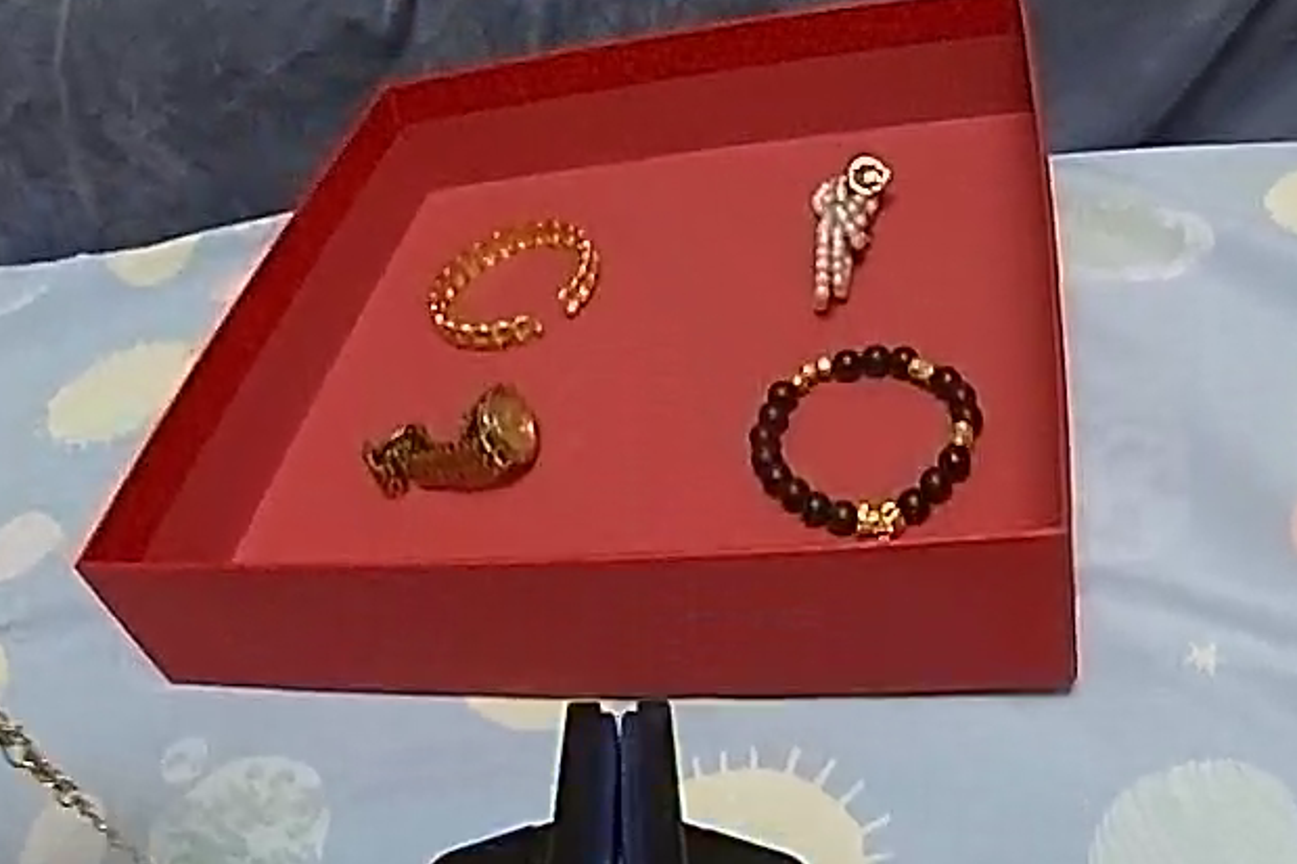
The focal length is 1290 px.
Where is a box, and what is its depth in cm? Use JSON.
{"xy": [634, 567], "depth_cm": 25.6}
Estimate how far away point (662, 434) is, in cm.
35.8
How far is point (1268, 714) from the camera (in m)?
0.239
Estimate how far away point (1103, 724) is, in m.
0.251
